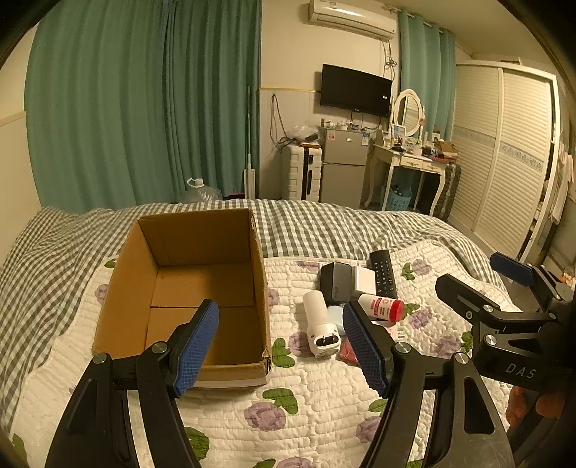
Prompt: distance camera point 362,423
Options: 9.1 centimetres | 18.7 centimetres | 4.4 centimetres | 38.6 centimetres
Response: 18.7 centimetres

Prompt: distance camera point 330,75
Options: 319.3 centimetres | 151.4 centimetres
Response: 151.4 centimetres

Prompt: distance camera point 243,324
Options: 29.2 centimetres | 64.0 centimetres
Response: 29.2 centimetres

